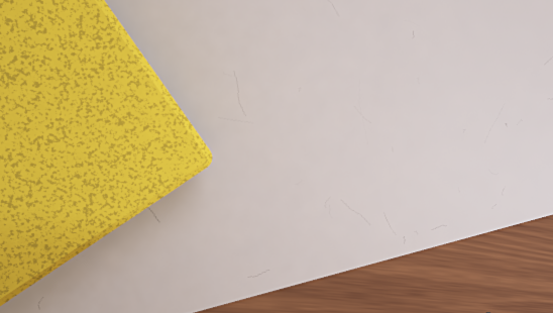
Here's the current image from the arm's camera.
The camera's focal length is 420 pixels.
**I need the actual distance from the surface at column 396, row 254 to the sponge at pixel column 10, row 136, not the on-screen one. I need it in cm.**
15 centimetres

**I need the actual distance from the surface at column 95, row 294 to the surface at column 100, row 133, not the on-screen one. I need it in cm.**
7 centimetres

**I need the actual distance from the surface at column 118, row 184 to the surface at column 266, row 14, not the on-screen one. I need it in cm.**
8 centimetres

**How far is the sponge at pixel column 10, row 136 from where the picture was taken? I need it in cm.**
12 centimetres

